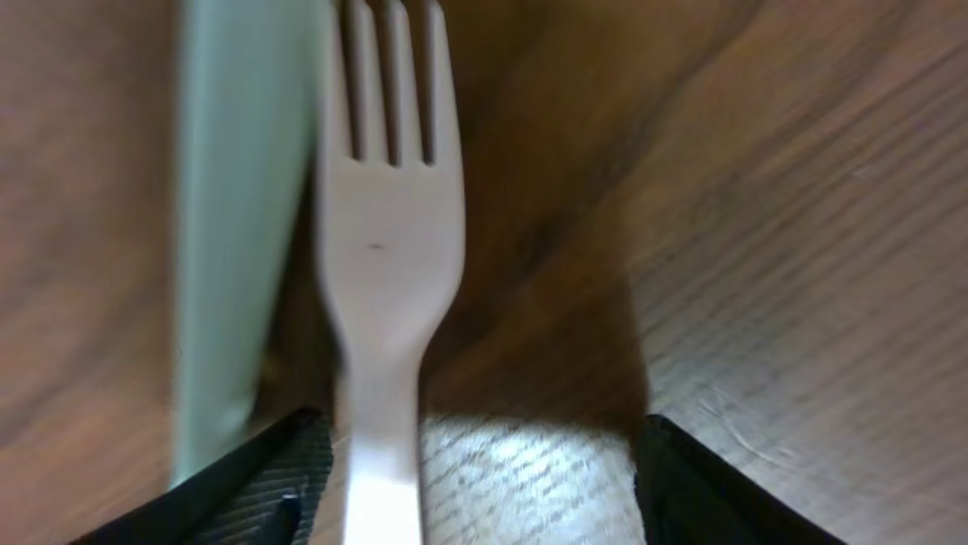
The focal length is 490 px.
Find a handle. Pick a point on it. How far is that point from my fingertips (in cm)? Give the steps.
Where the fingertips would meet: at (478, 450), depth ≈ 9.5 cm
Handle: at (384, 477), depth ≈ 10.1 cm
Ahead = object depth - fingertip depth = 10.1 - 9.5 = 0.6 cm
Right of the fingertips ≈ -1.9 cm
Down from the fingertips ≈ 0.8 cm
Distance = √(ahead² + right² + down²) = √(0.6² + (-1.9)² + 0.8²) = 2.1 cm
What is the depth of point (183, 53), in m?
0.085
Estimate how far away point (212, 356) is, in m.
0.098
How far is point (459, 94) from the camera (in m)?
0.084
